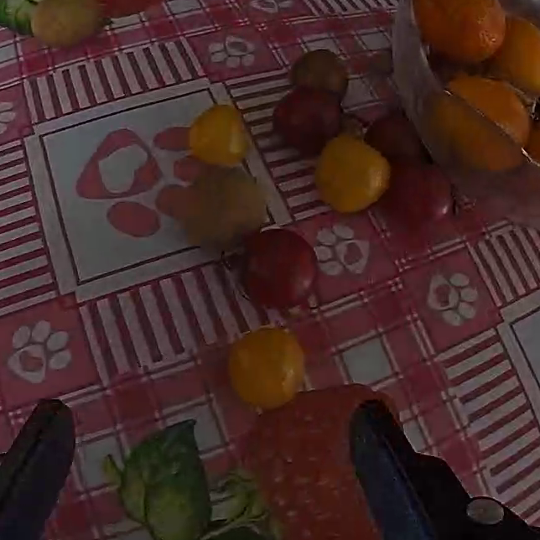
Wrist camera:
If you sort the yellow fruit near column 266, row 368 and the lone greenish fruit near column 66, row 16 by negative x ascending, which is at index 0, the lone greenish fruit near column 66, row 16 or the yellow fruit near column 266, row 368?
Options: the lone greenish fruit | the yellow fruit
the yellow fruit
Which one, the yellow fruit near column 266, row 368 or the lone greenish fruit near column 66, row 16, is not the rightmost of the two?
Options: the lone greenish fruit | the yellow fruit
the lone greenish fruit
If fog creeps into the image from the bottom edge, which of the lone greenish fruit near column 66, row 16 or the yellow fruit near column 266, row 368 is swallowed first?
Options: the lone greenish fruit | the yellow fruit
the yellow fruit
Compared with the lone greenish fruit near column 66, row 16, does the yellow fruit near column 266, row 368 have more room between it and the photo's top edge?
Options: yes | no
yes
